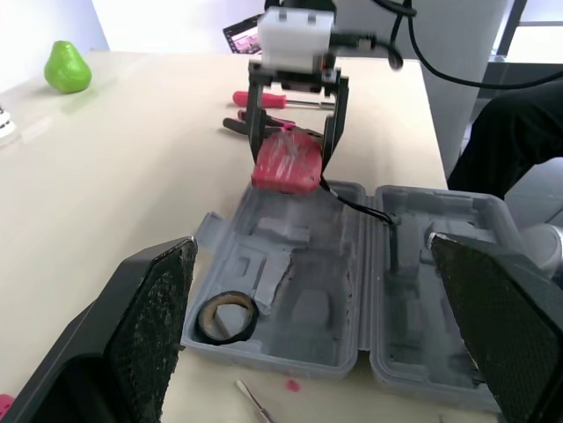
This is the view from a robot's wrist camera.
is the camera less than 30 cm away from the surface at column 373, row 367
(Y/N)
Y
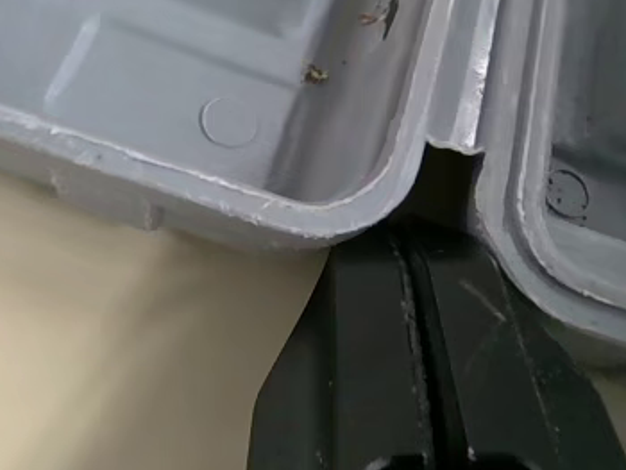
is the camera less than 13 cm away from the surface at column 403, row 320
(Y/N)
Y
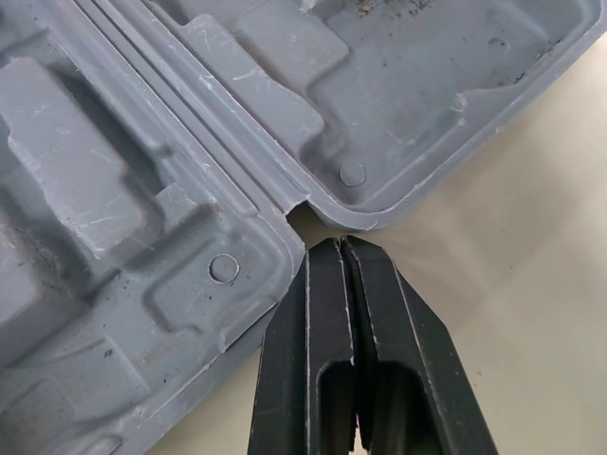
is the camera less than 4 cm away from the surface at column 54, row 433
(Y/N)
N
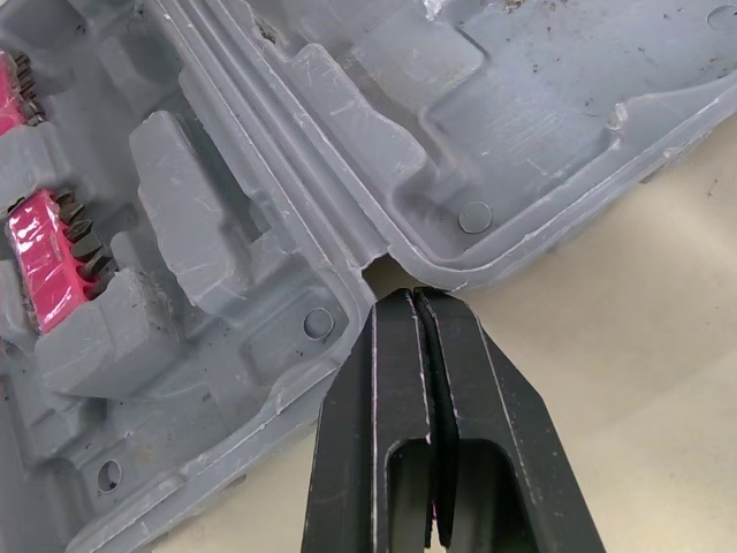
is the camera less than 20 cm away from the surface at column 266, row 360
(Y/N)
Y
